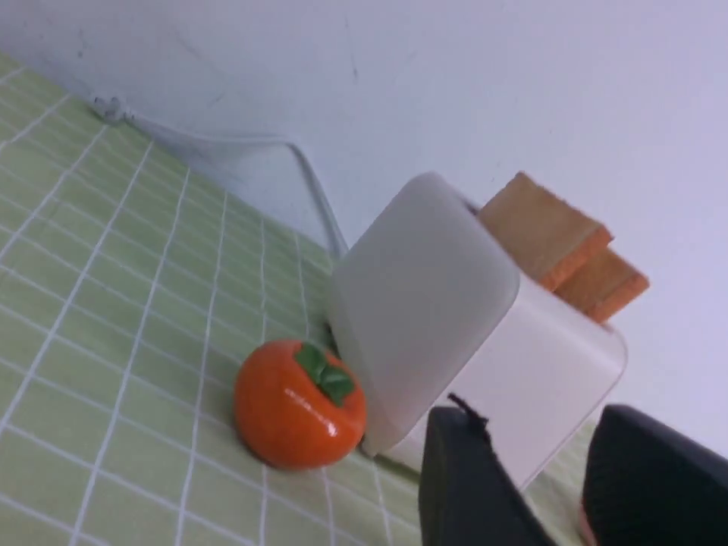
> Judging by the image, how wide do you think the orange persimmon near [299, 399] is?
~0.085 m
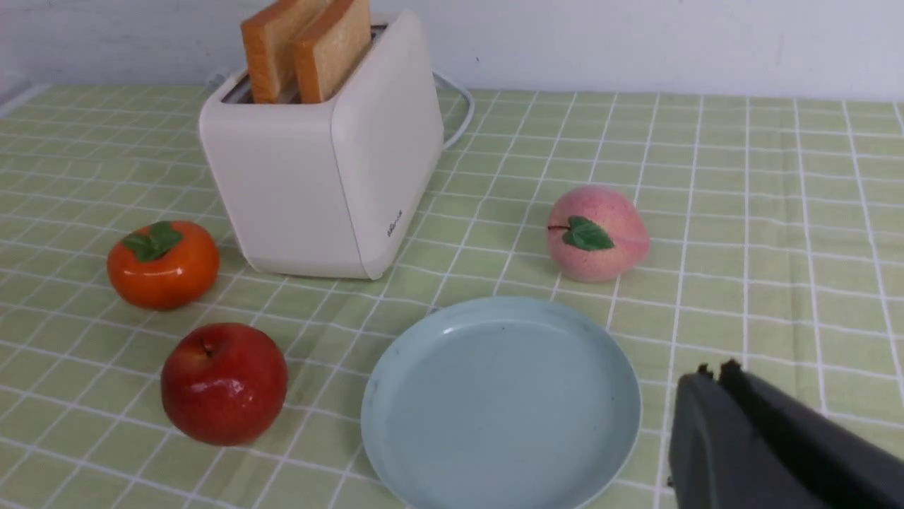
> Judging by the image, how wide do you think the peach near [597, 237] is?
~0.075 m
